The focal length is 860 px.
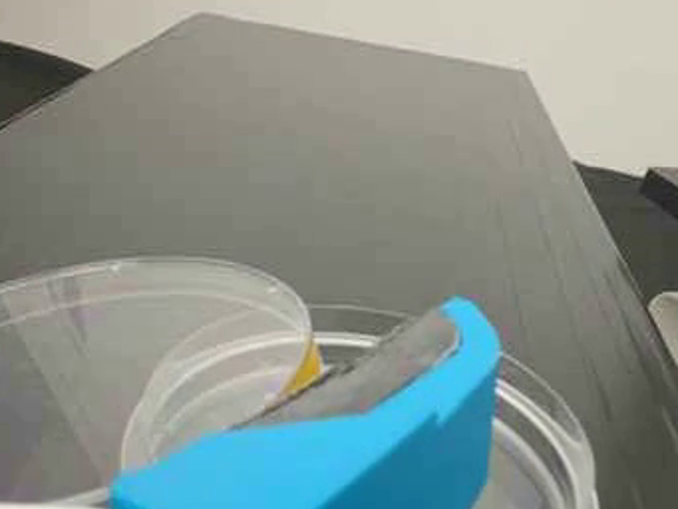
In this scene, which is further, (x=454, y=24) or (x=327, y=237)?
(x=454, y=24)

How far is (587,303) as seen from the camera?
28.3 cm

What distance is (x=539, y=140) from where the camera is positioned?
0.467m

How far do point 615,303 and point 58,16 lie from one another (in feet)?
3.195

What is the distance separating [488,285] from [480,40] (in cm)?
78.6

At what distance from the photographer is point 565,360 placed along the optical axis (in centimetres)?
24.5

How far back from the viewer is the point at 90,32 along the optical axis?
1.097m

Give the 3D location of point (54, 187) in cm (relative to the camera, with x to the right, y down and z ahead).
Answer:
(-9.9, -2.3, 30.9)

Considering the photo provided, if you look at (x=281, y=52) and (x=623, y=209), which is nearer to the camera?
(x=281, y=52)

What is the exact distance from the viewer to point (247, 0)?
1043mm

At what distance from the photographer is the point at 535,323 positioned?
0.264 m

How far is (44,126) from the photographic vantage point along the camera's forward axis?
0.367 meters

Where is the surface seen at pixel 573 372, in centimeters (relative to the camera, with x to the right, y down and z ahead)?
(6.6, 3.3, 24.0)

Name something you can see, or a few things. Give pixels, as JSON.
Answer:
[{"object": "clear petri dish", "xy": [519, 502]}, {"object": "clear lid", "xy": [34, 380]}]

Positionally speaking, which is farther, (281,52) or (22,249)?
(281,52)

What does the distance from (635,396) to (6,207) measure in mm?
202

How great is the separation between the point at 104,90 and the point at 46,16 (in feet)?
2.449

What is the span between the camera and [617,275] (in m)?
0.309
